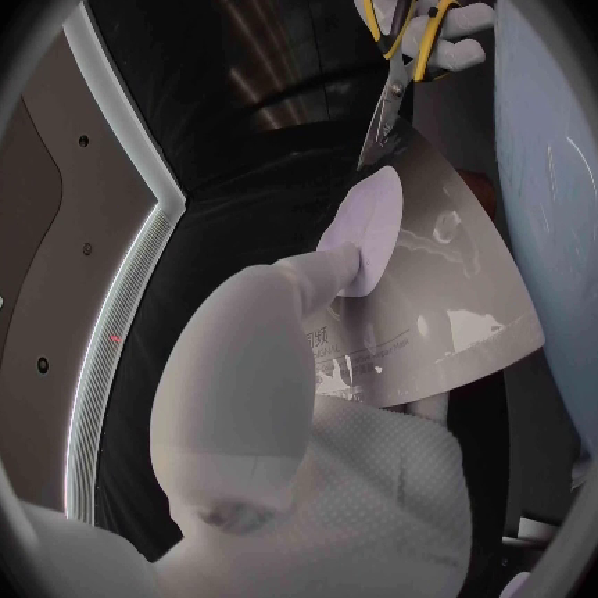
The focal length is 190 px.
Kindly provide the distance between point <337, 128> and point <283, 153>. Report lengths in centimetres. Leave out the unit.
33.5
Estimate depth: point <337, 128>. Report lengths in centimetres. Leave out the unit.
88.1
Does point <143, 228> fall at a range of less than 49cm from the camera?
no
I need the actual distance from point <197, 283> to point <207, 169>, not the on-screen one. Report lengths in centimetres. Leave out the unit.
62.9
Camera distance of point <283, 153>, in centimetres? Leave out the unit.
99.4
